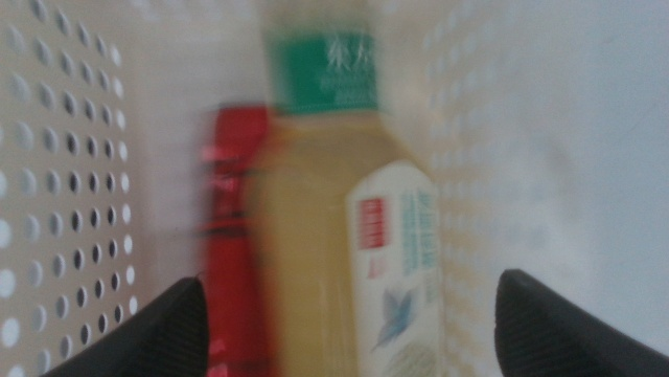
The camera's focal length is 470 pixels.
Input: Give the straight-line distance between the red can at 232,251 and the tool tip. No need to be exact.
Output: 12 centimeters
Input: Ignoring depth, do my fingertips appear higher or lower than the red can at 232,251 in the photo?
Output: lower
